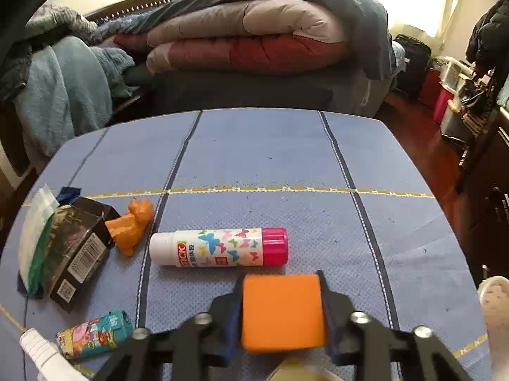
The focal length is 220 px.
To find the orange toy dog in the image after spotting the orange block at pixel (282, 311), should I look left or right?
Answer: left
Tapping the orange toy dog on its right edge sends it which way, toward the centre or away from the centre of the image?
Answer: away from the centre
